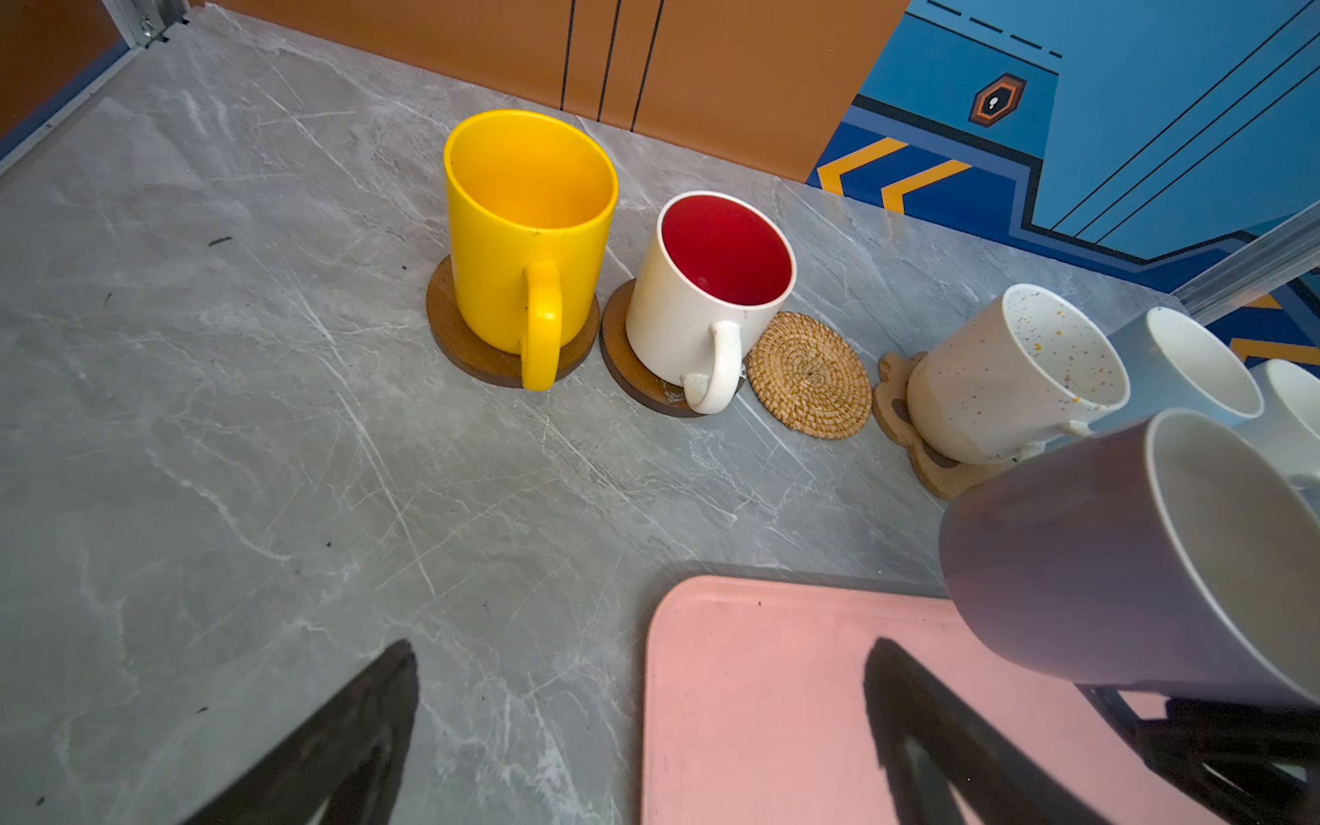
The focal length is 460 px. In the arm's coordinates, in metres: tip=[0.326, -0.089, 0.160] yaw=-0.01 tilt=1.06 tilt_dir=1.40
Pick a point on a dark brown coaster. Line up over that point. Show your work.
Dark brown coaster: pixel (643, 385)
Where the gripper would land: (548, 701)
Error right in the picture ≈ 0.042 m
Error up in the picture ≈ 0.163 m
Picture right, in the arm's axes = (cos(yaw), sin(yaw)) = (cos(-0.01), sin(-0.01)) = (1.000, -0.010)
Picture up, in the arm's axes = (-sin(yaw), cos(yaw)) = (0.010, 1.000)
Move = error right · picture right + error up · picture up = 0.042 · (1.000, -0.010) + 0.163 · (0.010, 1.000) = (0.044, 0.163) m
Target = tip + move = (0.326, -0.089) + (0.044, 0.163) = (0.370, 0.074) m
Length of the move = √(0.044² + 0.163²) = 0.169 m
Lined up before the move (within 0.02 m)? 0.169 ≥ 0.02, so no
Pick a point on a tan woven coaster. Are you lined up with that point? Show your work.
Tan woven coaster: pixel (808, 379)
Where the gripper would land: (548, 701)
Error right in the picture ≈ 0.173 m
Error up in the picture ≈ 0.195 m
Picture right, in the arm's axes = (cos(yaw), sin(yaw)) = (cos(-0.01), sin(-0.01)) = (1.000, -0.010)
Picture up, in the arm's axes = (-sin(yaw), cos(yaw)) = (0.010, 1.000)
Move = error right · picture right + error up · picture up = 0.173 · (1.000, -0.010) + 0.195 · (0.010, 1.000) = (0.175, 0.193) m
Target = tip + move = (0.326, -0.089) + (0.175, 0.193) = (0.501, 0.104) m
Length of the move = √(0.175² + 0.193²) = 0.261 m
Lined up (within 0.02 m)? 0.261 ≥ 0.02, so no
